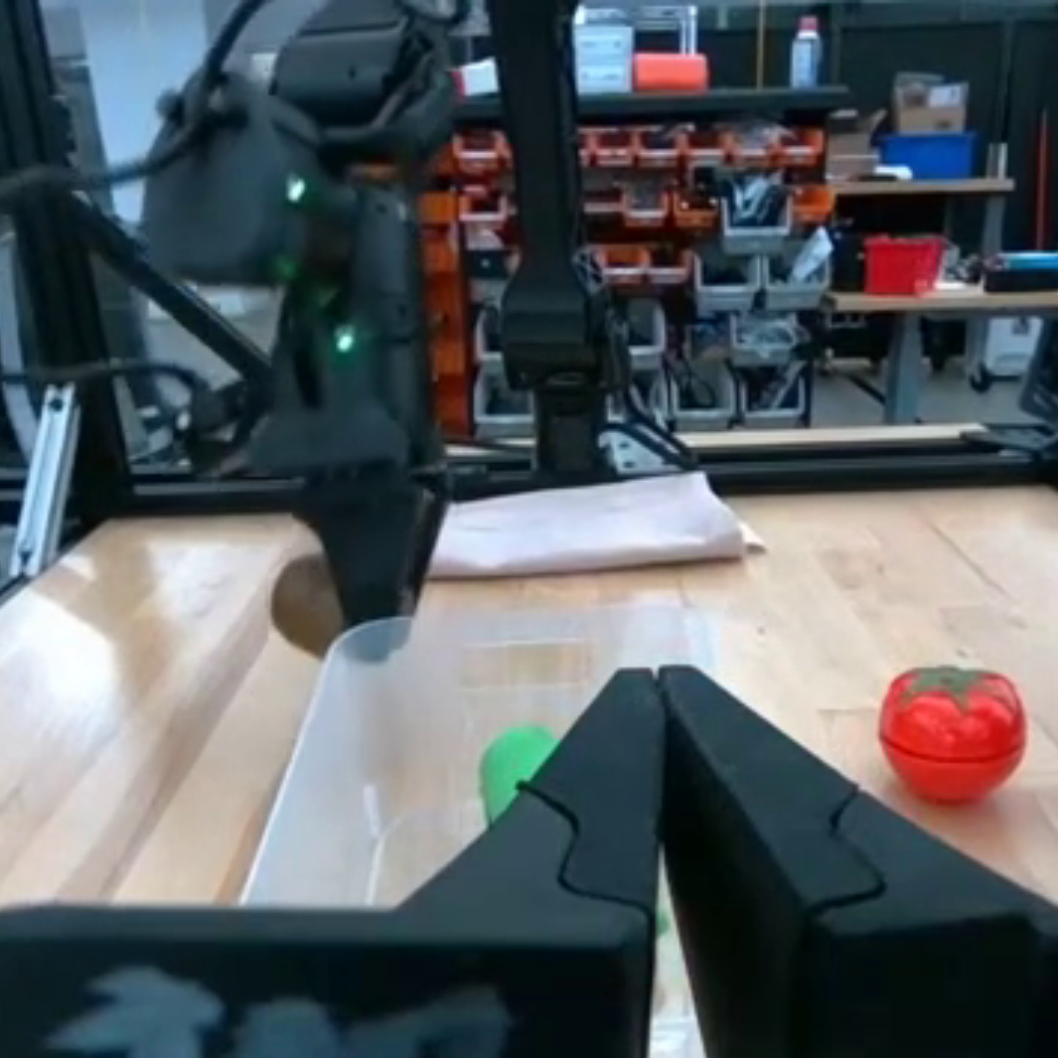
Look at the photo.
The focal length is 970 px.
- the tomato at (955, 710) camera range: 36.1 centimetres
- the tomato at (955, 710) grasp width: 5.2 centimetres
